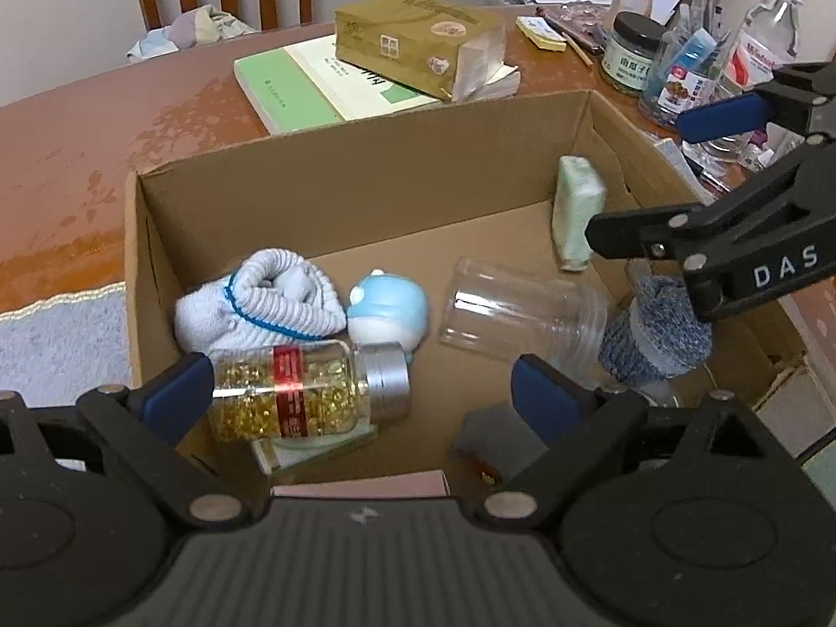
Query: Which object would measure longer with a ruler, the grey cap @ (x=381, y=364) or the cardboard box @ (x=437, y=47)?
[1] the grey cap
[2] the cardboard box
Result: 2
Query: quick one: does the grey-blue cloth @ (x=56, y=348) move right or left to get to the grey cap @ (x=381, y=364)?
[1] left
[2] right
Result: 2
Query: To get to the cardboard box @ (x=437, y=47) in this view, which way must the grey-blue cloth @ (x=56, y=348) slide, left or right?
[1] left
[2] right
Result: 2
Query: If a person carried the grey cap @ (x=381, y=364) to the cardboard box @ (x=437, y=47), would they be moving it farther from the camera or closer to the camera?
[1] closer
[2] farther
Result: 2
